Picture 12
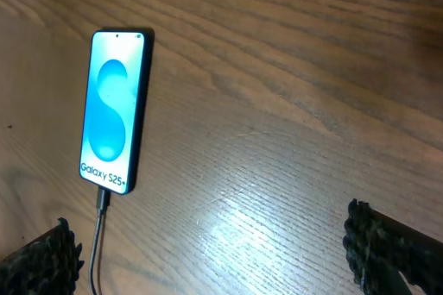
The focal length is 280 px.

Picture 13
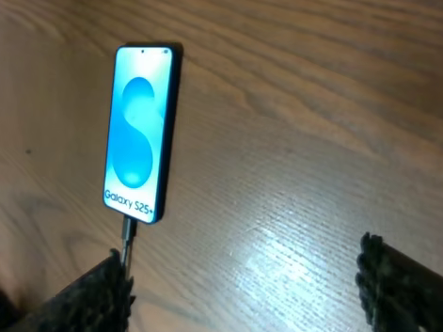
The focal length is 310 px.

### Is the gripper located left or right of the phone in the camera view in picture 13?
Right

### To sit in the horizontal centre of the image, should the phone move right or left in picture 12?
Right

